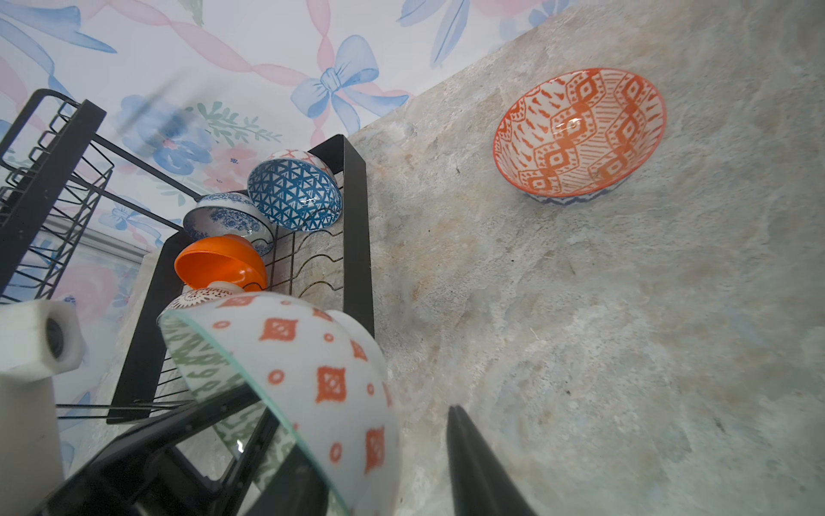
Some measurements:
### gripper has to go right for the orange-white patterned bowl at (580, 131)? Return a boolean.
True

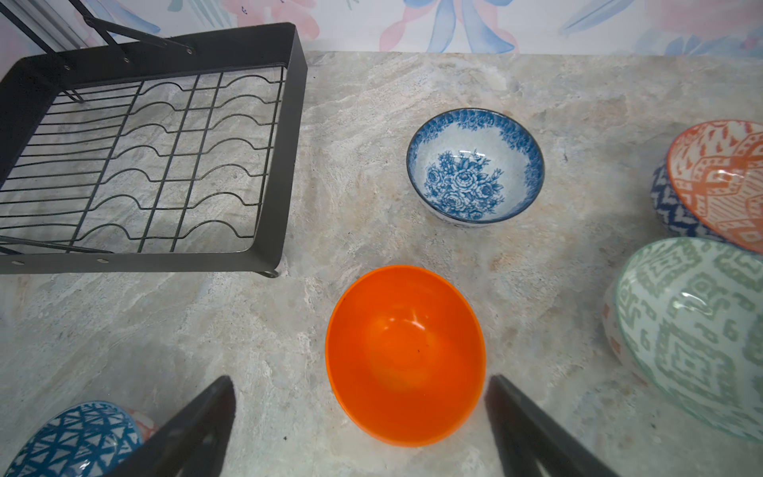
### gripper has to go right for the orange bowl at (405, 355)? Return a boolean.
True

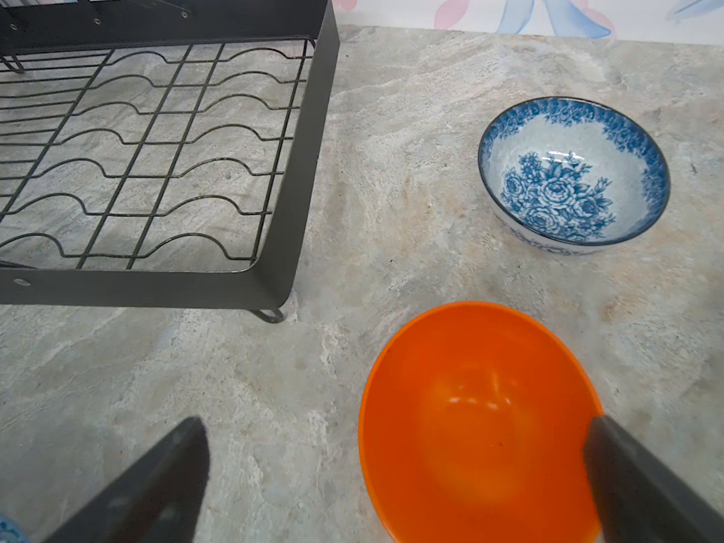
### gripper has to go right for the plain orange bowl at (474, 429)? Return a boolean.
True

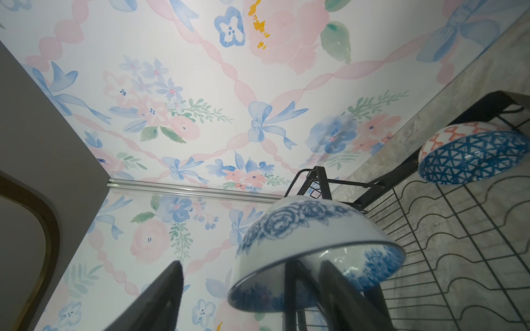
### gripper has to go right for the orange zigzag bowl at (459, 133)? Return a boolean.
True

